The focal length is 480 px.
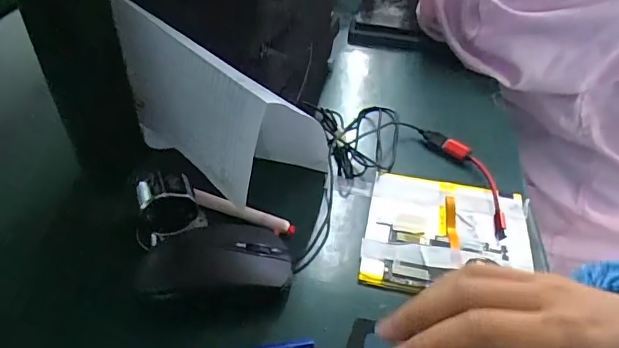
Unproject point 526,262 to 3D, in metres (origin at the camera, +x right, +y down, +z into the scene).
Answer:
(0.167, 0.068, 0.369)

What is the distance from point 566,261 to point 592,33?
47.7 cm

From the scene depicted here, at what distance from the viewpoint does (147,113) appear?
0.41 metres

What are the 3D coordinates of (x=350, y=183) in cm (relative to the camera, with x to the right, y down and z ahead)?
(3.7, 0.9, 43.5)

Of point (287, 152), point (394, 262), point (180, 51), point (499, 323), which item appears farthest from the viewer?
point (287, 152)

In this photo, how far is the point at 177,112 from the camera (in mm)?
374

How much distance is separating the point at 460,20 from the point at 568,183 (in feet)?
1.13

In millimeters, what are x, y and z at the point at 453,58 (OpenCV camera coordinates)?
(182, -146, 607)

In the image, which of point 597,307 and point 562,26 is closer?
point 597,307

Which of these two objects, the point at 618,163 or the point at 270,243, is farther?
the point at 618,163

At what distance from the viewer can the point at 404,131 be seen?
493 millimetres

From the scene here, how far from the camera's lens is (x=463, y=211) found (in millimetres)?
408

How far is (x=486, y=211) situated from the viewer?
0.41m

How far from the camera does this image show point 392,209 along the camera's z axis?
1.343 ft

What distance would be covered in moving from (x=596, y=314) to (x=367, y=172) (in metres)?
0.25

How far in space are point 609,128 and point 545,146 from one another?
0.275 feet

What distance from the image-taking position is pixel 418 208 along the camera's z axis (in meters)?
0.41

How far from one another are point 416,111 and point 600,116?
27.0 cm

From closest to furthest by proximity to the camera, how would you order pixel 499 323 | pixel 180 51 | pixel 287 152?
pixel 499 323 < pixel 180 51 < pixel 287 152

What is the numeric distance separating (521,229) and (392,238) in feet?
0.36

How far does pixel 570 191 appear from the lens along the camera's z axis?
2.482ft

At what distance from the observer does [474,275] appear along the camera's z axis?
0.23 metres

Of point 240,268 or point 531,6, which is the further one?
point 531,6
